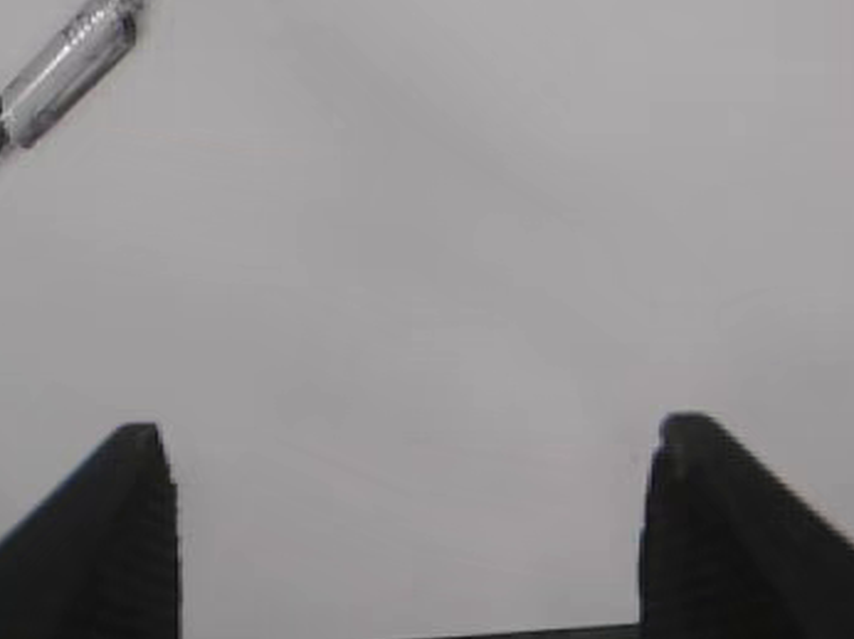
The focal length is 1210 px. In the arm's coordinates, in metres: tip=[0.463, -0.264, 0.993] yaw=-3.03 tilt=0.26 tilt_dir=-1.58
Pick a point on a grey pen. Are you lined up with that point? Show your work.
Grey pen: pixel (97, 38)
Going straight down, the gripper lands at: (366, 163)
Offset right in the image ≈ -0.069 m
Offset up in the image ≈ 0.034 m
Image right, in the arm's axes = (cos(yaw), sin(yaw)) = (cos(-3.03), sin(-3.03)) = (-0.994, -0.111)
Image up, in the arm's axes = (-sin(yaw), cos(yaw)) = (0.111, -0.994)
Move = offset right × image right + offset up × image up = -0.069 × (-0.994, -0.111) + 0.034 × (0.111, -0.994) = (0.072, -0.026) m
Goal = tip + move = (0.463, -0.264) + (0.072, -0.026) = (0.535, -0.290) m
Length of the move = √(0.072² + (-0.026)²) = 0.077 m
Lined up (within 0.02 m)? 0.077 ≥ 0.02, so no
